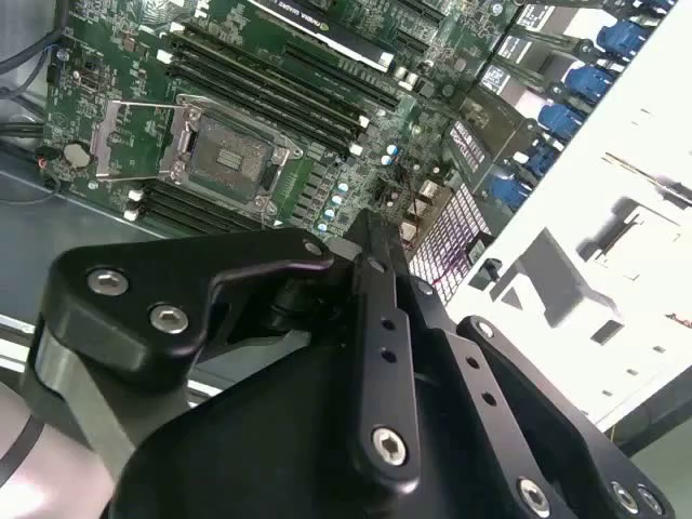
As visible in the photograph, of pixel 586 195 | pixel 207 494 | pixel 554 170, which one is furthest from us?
pixel 586 195

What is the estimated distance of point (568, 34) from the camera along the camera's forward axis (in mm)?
293

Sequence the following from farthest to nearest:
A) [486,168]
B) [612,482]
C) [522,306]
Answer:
[522,306]
[486,168]
[612,482]

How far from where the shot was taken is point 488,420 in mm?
76

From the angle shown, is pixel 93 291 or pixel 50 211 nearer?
pixel 93 291

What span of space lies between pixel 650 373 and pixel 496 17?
431 mm

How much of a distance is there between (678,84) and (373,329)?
0.362m

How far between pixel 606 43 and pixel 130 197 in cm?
33.5

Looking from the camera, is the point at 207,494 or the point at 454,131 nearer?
the point at 207,494

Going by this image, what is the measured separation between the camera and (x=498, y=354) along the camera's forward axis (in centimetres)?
10.7

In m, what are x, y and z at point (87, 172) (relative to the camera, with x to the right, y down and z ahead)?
(-0.217, -0.071, 0.357)

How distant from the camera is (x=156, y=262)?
0.081 metres

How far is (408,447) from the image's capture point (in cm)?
6.4

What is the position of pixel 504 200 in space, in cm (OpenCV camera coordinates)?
(8.4, -3.0, 22.4)

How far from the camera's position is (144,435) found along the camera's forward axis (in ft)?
0.203

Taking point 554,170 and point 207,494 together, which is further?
point 554,170

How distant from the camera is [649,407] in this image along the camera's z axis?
164.9cm

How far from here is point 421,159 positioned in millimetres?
341

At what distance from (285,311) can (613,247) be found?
1.210ft

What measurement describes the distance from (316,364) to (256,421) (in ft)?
0.067

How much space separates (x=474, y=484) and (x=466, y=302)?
0.538 feet

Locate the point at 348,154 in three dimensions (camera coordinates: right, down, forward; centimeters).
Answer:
(0.3, -8.0, 33.0)

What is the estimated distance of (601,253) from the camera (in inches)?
15.02
